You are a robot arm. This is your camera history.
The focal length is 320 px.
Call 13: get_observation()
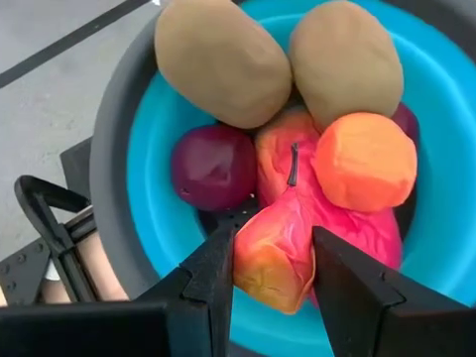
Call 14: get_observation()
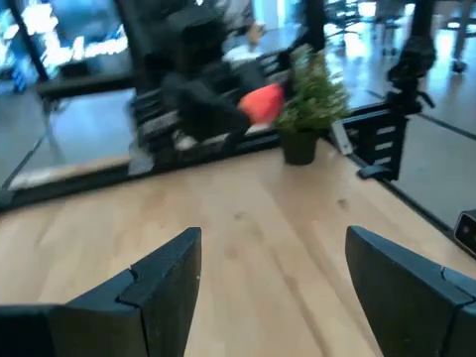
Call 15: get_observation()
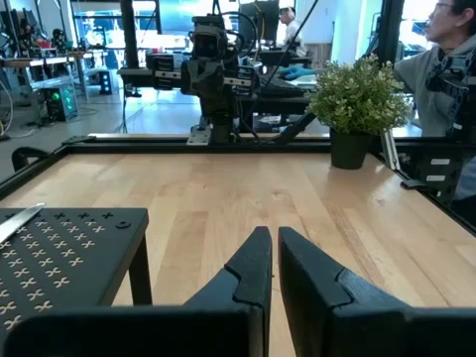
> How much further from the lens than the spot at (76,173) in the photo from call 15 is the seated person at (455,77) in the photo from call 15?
13.4 centimetres
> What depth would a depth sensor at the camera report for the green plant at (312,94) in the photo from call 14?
54.2 centimetres
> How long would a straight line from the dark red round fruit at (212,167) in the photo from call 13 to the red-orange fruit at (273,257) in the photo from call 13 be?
7.7 centimetres
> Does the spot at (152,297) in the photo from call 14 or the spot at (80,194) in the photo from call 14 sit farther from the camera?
the spot at (80,194) in the photo from call 14
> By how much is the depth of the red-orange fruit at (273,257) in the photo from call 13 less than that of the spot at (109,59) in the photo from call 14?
114.9 centimetres
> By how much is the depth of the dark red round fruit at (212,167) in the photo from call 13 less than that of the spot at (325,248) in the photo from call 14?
29.0 centimetres
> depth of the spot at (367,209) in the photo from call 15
50.5 centimetres
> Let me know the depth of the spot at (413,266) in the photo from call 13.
15.6 centimetres
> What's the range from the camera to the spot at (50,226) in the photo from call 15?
19.9 centimetres
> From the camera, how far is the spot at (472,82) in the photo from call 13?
15.2 centimetres
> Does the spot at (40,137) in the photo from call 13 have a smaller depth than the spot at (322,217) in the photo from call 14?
no
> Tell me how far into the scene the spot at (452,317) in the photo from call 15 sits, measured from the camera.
3.5 centimetres
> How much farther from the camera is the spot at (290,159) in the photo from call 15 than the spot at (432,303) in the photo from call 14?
66.1 centimetres
